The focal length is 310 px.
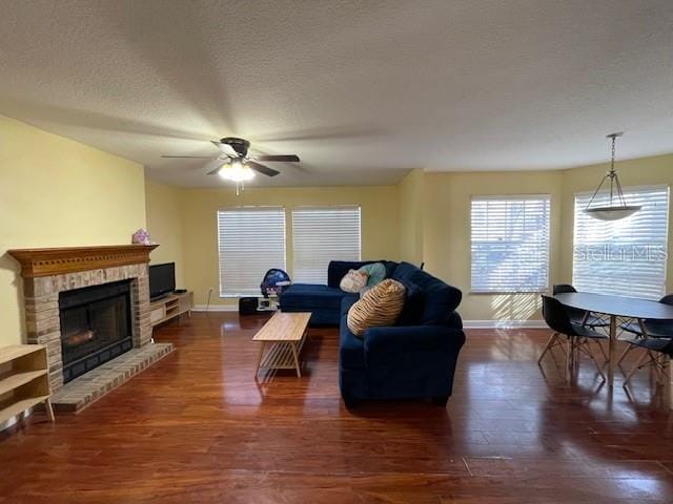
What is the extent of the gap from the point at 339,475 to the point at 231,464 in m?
0.69

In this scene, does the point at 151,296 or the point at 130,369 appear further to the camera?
the point at 151,296

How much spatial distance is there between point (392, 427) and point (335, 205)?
4.18 meters

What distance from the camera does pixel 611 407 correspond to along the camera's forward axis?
8.45ft

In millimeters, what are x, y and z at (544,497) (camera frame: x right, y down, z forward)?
(1155, 1366, 1716)

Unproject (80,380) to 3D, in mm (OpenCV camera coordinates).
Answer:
(-2439, 1227, 2938)

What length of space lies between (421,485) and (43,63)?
318 centimetres

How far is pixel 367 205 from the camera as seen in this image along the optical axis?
5844 millimetres

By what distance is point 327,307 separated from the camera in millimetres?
4895

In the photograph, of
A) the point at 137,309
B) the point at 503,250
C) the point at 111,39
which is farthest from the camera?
the point at 503,250

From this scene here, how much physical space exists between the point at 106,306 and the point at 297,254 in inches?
122

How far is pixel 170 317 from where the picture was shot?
5020mm

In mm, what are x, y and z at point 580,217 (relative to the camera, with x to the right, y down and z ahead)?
(3561, -498, 4492)

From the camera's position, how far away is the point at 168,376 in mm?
3215

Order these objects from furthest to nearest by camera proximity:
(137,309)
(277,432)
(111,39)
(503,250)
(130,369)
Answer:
(503,250), (137,309), (130,369), (277,432), (111,39)

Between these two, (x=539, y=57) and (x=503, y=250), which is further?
(x=503, y=250)

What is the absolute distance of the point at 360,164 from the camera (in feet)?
13.3

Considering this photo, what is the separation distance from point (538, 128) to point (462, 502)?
2.96 m

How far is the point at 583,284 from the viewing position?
4523 mm

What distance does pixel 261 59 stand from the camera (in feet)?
5.45

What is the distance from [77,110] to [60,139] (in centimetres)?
88

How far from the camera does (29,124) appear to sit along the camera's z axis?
2.59 meters
